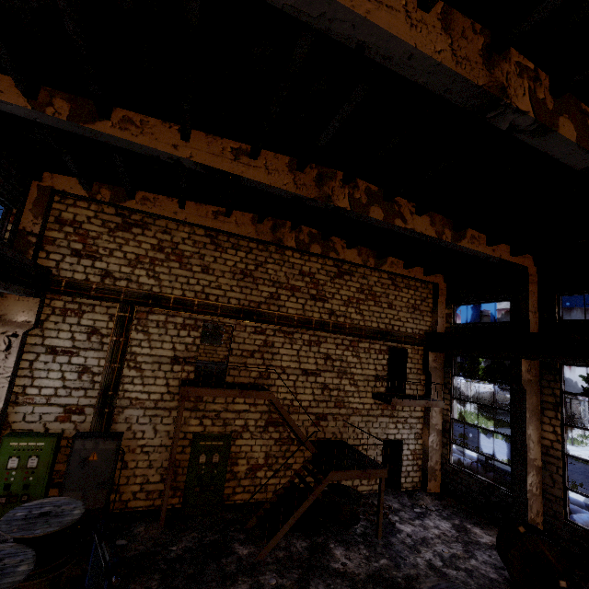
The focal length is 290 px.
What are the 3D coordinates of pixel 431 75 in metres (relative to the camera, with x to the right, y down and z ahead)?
(2.02, -3.24, 4.35)

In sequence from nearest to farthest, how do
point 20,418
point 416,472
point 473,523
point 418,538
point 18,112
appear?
point 18,112
point 20,418
point 418,538
point 473,523
point 416,472

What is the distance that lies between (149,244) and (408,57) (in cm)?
988

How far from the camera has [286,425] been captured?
1206cm

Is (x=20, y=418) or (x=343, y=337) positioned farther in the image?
(x=343, y=337)

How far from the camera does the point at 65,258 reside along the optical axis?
9945 mm

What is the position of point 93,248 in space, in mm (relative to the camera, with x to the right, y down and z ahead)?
(-7015, -1589, 10273)

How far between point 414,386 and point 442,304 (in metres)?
4.51

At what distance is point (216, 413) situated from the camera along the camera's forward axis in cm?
1113

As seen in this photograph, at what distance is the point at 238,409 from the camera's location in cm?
1145

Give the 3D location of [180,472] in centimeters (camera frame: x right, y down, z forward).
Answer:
(-404, 633, 1046)

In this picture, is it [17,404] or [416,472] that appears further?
[416,472]

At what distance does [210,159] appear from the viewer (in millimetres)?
7371

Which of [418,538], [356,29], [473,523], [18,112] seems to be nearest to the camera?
[356,29]

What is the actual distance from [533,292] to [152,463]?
1553 cm

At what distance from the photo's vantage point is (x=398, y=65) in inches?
168

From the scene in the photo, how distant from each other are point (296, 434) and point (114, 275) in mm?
8967

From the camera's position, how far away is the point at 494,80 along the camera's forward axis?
4578 millimetres

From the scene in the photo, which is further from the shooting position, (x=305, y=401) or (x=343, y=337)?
(x=343, y=337)

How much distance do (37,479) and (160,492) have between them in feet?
11.8

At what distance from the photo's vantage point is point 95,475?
30.0 ft

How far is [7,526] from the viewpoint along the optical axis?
20.8ft

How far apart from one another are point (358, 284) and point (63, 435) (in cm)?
1250
